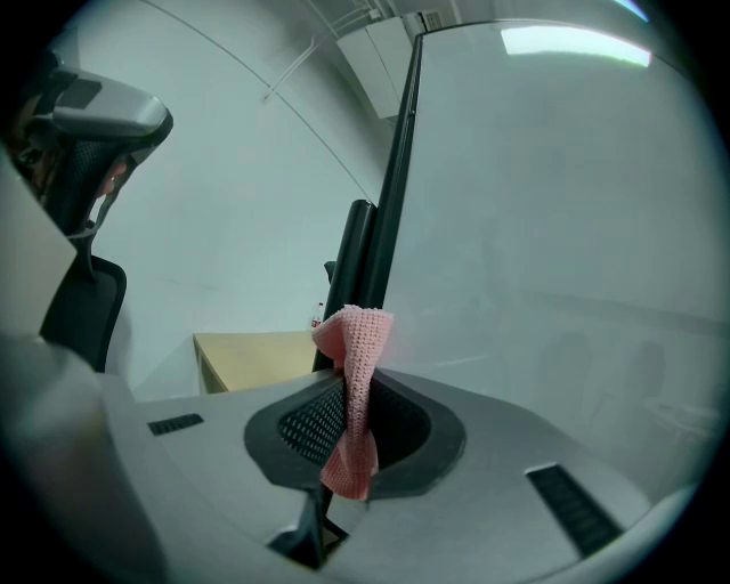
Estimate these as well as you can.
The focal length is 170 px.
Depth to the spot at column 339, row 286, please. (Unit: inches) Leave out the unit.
5

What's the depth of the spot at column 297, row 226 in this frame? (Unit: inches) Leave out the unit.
40

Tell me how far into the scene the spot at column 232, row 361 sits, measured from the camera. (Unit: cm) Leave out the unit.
51

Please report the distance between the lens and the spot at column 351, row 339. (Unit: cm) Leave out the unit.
10

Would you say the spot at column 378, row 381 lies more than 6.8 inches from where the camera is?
No

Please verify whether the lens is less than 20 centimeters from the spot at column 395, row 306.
Yes

